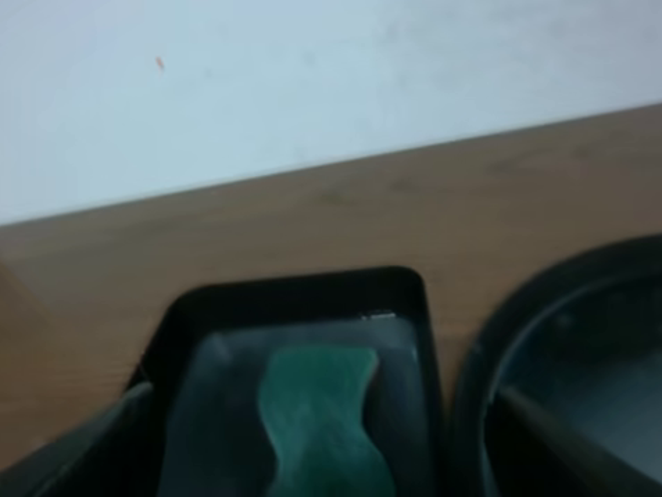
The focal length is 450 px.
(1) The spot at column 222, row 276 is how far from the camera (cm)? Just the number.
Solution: 42.8
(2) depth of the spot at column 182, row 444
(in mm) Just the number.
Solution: 278
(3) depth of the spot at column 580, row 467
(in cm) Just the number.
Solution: 6.4
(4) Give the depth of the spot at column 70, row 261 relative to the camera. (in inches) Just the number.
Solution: 20.3
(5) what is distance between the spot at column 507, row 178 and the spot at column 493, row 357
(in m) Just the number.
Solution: 0.266
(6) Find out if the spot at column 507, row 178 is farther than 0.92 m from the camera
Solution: No
